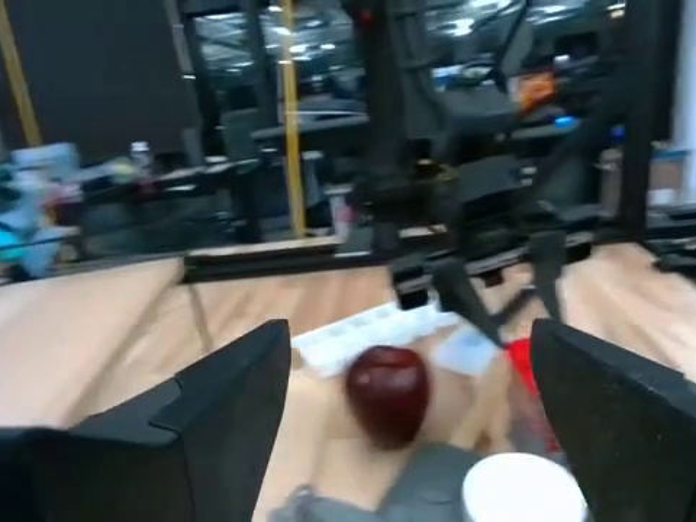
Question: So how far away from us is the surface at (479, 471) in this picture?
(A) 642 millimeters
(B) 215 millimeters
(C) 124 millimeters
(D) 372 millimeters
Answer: B

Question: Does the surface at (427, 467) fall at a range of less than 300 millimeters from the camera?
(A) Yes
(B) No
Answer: B

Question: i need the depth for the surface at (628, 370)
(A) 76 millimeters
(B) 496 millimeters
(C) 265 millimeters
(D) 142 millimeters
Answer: A

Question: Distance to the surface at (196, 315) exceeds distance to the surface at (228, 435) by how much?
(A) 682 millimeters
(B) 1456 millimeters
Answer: A

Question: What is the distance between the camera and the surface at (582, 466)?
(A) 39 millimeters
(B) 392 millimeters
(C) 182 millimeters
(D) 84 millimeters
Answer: D

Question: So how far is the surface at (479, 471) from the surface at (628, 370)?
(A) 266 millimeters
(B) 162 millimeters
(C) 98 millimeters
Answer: B

